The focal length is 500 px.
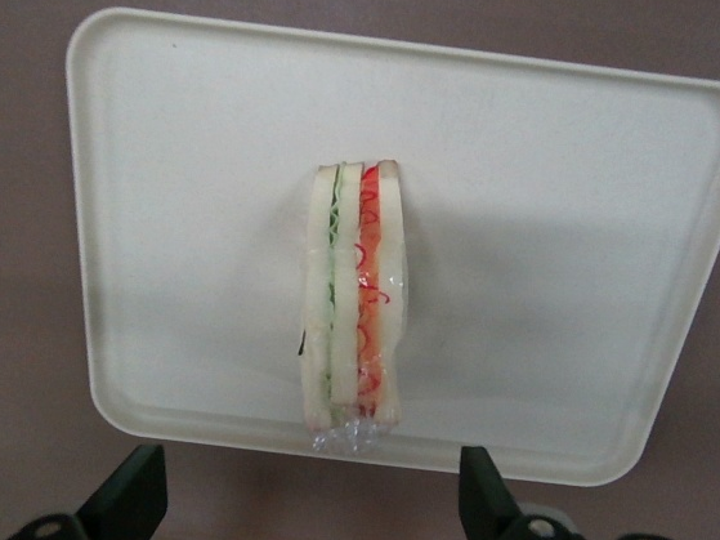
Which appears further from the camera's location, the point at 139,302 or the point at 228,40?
the point at 139,302

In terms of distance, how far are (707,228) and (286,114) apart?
0.838ft

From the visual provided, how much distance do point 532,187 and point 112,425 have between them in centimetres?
32.5

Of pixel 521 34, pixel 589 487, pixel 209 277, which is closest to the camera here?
pixel 521 34

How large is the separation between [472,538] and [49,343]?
1.033 ft

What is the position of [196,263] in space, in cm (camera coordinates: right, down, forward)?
(-10.2, -0.4, 31.1)

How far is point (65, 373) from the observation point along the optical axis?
13.32 inches

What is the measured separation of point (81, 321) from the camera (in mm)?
326

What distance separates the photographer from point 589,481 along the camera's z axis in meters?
0.350

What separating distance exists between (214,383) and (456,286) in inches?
6.88

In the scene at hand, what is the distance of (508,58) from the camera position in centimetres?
27.0

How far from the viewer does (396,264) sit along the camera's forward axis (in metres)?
0.251

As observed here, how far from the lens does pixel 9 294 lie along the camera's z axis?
32.2 cm

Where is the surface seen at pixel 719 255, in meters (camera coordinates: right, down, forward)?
(0.217, -0.008, 0.303)

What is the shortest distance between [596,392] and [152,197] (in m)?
0.312

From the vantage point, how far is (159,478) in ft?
0.467

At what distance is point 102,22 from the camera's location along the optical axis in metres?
0.271

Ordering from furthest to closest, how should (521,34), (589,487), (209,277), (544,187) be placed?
(589,487)
(209,277)
(544,187)
(521,34)

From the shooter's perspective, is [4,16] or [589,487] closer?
[4,16]

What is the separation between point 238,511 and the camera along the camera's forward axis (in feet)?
1.215

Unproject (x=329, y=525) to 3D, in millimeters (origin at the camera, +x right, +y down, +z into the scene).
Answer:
(-24, 195, 372)

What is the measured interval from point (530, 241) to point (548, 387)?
103 millimetres

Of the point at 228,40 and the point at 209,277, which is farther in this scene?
the point at 209,277
